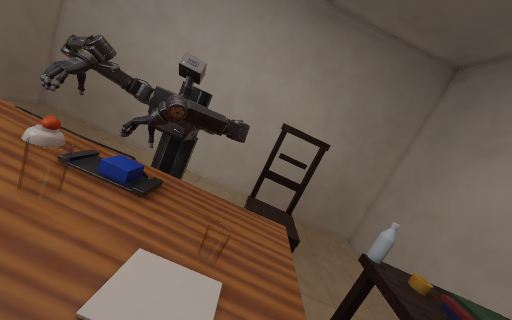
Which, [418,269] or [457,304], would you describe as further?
[418,269]

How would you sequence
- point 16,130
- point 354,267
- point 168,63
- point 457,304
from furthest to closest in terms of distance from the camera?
1. point 168,63
2. point 354,267
3. point 457,304
4. point 16,130

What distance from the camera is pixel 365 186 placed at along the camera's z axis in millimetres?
2977

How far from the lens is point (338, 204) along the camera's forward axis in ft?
10.00

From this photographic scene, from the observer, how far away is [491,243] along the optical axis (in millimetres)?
1574

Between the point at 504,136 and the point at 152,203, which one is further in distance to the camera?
the point at 504,136

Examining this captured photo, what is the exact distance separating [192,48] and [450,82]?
369.0 centimetres

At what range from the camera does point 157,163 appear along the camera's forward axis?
1.31 metres

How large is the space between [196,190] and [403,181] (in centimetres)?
298.5

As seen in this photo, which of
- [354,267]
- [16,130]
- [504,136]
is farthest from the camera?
[354,267]

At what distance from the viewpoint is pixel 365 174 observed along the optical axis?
294.0 centimetres

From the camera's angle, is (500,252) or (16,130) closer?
(16,130)

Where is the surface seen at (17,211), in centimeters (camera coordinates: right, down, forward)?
(-52.8, 11.4, 41.4)

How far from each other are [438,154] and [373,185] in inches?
34.97

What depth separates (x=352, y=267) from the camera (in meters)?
2.45

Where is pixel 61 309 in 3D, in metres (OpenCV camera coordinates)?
(-0.312, 0.240, 0.301)

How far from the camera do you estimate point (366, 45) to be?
259.5 cm

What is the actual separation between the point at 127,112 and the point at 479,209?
172.16 inches

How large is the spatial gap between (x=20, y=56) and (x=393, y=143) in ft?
17.36

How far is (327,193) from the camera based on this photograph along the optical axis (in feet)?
9.90

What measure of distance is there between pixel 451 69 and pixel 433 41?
0.60 m

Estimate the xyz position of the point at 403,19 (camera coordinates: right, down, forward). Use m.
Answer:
(1.774, -1.690, 2.254)

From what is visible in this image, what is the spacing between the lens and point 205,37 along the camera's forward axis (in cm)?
264.1
